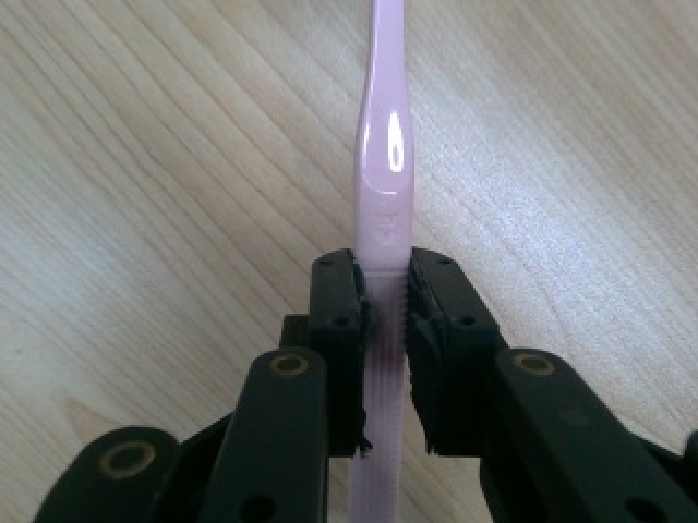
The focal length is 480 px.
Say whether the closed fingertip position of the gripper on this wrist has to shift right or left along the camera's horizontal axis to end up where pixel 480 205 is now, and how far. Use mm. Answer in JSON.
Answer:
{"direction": "right", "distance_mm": 32}

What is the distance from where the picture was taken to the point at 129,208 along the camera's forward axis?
147 millimetres

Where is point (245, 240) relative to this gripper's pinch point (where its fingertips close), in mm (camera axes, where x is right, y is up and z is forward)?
(-38, 13, 33)

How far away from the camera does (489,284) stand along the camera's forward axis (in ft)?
0.47

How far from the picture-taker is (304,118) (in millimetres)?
143

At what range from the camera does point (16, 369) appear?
0.499ft

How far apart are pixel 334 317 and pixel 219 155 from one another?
3.42 inches

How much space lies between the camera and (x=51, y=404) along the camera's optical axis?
0.498 feet

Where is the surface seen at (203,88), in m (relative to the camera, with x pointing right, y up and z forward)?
(-0.044, 0.053, 0.144)

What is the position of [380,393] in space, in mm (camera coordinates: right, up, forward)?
(7, -28, 103)

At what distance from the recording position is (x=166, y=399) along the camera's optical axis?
14.9 cm

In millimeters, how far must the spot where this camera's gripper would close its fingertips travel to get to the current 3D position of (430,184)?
45

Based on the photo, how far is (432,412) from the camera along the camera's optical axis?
79mm

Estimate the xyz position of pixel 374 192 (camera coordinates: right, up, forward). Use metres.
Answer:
(0.005, 0.013, 0.093)

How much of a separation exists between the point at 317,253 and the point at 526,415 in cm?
9.2

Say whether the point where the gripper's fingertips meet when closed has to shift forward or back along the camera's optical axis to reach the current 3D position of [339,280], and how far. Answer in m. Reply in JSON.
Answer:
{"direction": "back", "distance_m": 0.022}

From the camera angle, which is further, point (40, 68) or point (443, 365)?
point (40, 68)

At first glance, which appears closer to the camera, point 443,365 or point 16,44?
point 443,365

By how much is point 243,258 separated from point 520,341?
0.09 metres

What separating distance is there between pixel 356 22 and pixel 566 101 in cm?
6.5

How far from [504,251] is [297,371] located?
0.09 meters

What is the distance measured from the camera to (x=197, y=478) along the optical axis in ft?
0.20

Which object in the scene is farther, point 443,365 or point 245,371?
point 245,371

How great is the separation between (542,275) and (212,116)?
0.11 metres

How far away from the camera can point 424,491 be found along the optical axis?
0.479ft
